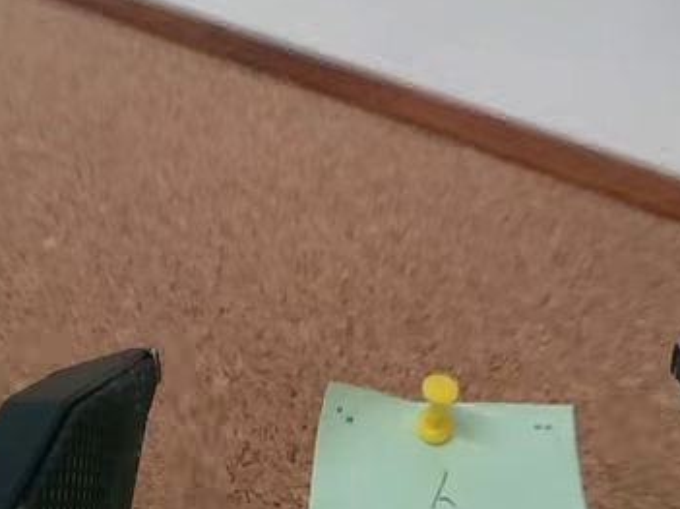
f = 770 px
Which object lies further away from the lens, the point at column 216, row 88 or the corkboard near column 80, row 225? The point at column 216, row 88.
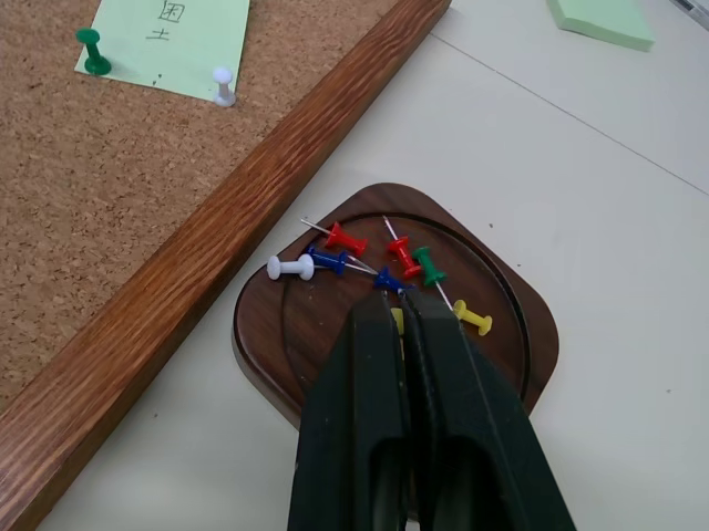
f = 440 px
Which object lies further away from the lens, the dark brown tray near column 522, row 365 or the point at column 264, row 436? The dark brown tray near column 522, row 365.
